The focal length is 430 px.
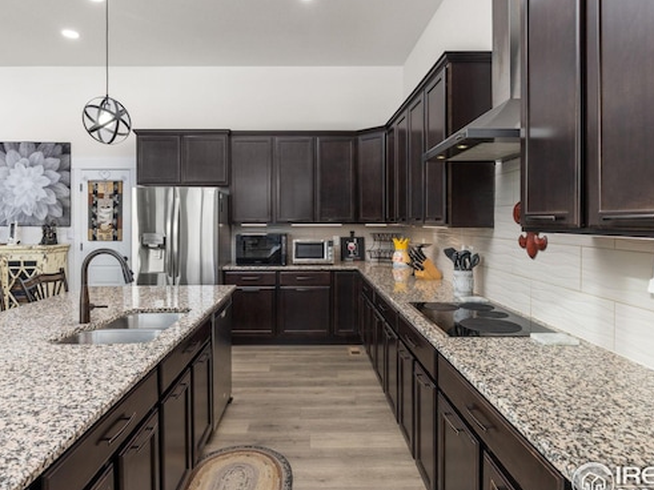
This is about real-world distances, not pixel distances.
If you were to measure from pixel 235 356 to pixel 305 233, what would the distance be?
1669 mm

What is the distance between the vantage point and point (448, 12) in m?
3.42

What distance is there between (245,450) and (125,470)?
4.48ft

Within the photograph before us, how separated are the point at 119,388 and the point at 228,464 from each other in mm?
1462

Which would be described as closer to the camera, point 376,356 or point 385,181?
point 376,356

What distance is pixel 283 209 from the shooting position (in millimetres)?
4873

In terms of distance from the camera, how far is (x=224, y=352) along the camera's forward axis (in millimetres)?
2864

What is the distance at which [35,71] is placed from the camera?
16.3 feet

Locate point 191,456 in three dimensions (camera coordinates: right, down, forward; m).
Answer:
(-0.65, 1.00, 2.05)

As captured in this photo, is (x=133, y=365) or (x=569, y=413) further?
(x=133, y=365)

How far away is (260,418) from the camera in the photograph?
2.95 m

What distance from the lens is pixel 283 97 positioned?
16.8 feet

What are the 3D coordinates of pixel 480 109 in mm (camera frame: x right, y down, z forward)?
(915, -813, 2573)

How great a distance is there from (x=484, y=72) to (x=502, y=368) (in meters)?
1.85

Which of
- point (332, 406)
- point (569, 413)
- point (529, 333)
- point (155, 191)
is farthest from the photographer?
point (155, 191)

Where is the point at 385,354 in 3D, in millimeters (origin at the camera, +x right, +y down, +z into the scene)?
(412, 778, 3086)

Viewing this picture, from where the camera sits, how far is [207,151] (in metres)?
4.71

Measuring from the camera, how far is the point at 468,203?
8.81 ft

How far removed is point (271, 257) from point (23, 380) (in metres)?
3.68

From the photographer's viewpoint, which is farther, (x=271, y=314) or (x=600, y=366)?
(x=271, y=314)

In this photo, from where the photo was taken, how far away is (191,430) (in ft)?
6.68

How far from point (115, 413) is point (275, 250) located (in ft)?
12.1

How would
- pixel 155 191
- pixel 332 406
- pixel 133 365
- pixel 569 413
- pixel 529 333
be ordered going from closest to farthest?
pixel 569 413 < pixel 133 365 < pixel 529 333 < pixel 332 406 < pixel 155 191
